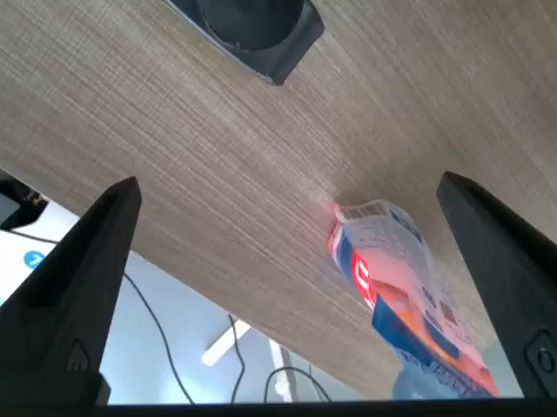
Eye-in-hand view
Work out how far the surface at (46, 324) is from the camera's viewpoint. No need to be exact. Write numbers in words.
Seven centimetres
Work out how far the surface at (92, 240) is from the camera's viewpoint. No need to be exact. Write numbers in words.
Nine centimetres
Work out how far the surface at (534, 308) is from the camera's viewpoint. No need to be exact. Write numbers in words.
Eight centimetres
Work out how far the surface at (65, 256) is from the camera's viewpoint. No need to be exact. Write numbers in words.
Nine centimetres
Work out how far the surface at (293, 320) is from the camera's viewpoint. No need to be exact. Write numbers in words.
Thirty-one centimetres
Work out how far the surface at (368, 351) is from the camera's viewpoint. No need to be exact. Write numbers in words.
Thirty-five centimetres
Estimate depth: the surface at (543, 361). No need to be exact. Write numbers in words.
Eight centimetres
